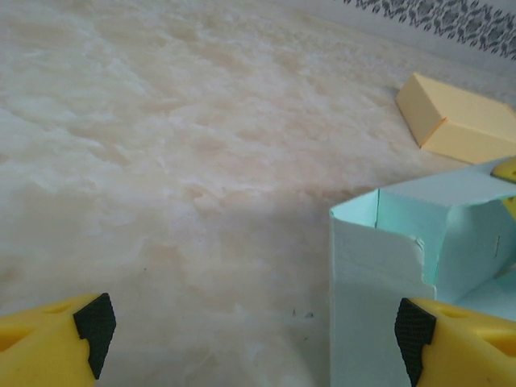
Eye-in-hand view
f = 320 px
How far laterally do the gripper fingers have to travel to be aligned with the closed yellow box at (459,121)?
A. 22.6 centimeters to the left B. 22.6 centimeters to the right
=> B
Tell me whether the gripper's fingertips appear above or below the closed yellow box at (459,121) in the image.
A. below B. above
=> A
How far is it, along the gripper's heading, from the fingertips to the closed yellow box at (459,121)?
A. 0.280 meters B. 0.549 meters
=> A
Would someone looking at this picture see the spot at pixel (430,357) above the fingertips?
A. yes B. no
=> B
